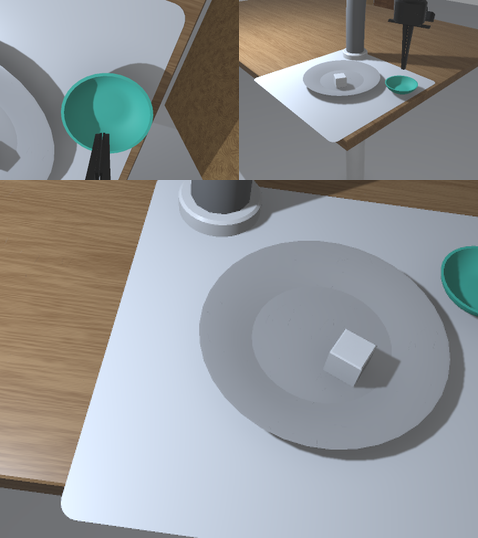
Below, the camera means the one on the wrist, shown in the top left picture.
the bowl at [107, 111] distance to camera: 19.8 cm.
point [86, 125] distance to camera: 19.9 cm.
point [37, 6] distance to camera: 15.9 cm.
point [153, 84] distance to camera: 19.0 cm.
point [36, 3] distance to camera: 15.8 cm.
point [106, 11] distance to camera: 16.1 cm.
